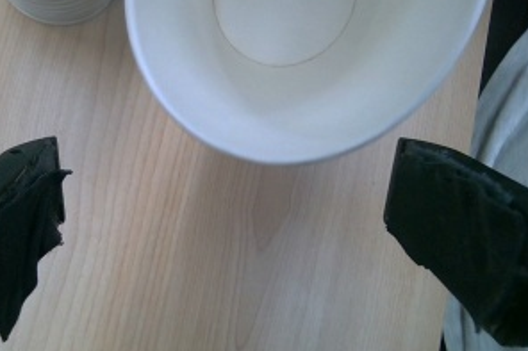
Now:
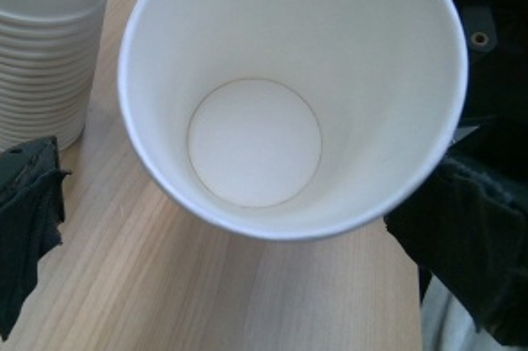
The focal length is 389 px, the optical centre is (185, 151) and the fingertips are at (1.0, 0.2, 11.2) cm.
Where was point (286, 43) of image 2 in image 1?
out of view
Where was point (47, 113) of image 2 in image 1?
out of view
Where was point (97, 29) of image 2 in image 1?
out of view
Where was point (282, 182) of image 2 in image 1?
[312, 37]
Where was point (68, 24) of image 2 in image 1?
out of view
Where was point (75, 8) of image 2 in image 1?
out of view
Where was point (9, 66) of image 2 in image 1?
out of view
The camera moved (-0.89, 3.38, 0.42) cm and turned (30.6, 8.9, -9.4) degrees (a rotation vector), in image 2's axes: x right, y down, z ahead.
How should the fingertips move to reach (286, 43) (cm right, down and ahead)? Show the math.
In image 1: out of view, so can't triangulate
Estimated depth ~ 11.5 cm
Right of the camera = (x - centre x) * depth / focal length = (286 - 185) * 11.5 / 389 = 3.0 cm
Down from the camera = (y - centre y) * depth / focal length = (43 - 151) * 11.5 / 389 = -3.2 cm
From the fingertips = (right, down, depth) - fingertips = (3.0, -3.2, 11.5) - (1.0, 0.2, 11.2) = (2.0, -3.4, 0.3) cm
Between the fingers? no
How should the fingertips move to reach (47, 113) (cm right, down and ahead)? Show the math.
In image 1: out of view, so can't triangulate
Estimated depth ~ 20.7 cm
Right of the camera = (x - centre x) * depth / focal length = (47 - 185) * 20.7 / 389 = -7.3 cm
Down from the camera = (y - centre y) * depth / focal length = (113 - 151) * 20.7 / 389 = -2.0 cm
From the fingertips = (right, down, depth) - fingertips = (-7.3, -2.0, 20.7) - (1.0, 0.2, 11.2) = (-8.3, -2.2, 9.5) cm
Between the fingers? no
